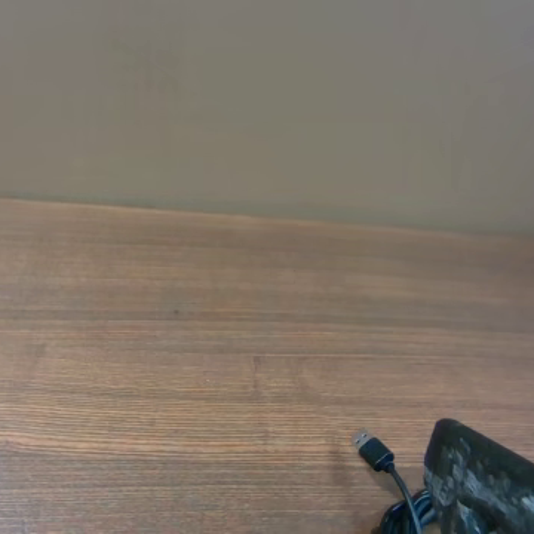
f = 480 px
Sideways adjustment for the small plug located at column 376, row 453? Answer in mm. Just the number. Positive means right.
+110
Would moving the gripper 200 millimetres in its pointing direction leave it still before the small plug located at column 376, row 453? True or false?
false
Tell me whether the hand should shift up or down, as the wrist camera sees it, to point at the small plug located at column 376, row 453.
down
